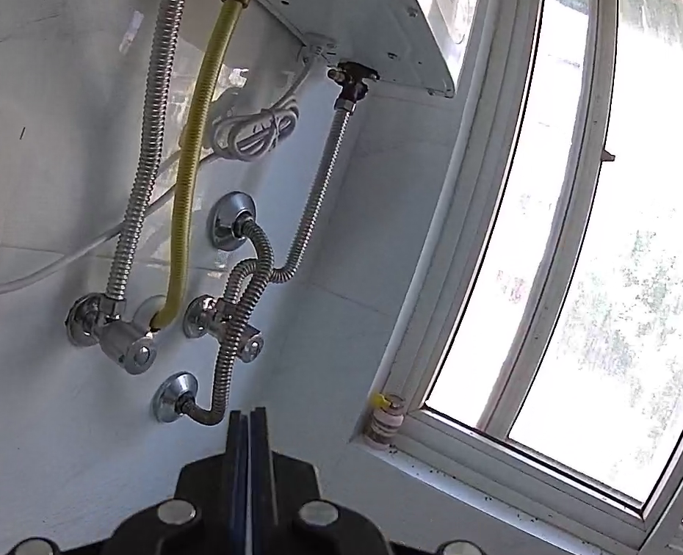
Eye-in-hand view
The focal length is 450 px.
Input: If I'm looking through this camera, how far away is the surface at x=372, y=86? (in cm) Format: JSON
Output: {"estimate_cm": 64.5}
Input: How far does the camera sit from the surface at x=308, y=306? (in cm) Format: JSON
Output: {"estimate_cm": 66.0}
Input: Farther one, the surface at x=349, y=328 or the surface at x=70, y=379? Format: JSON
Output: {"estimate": "surface at x=349, y=328"}
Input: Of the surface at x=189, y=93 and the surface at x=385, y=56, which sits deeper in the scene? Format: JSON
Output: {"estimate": "surface at x=385, y=56"}
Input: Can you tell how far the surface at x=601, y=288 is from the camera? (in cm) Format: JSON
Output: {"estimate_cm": 62.5}
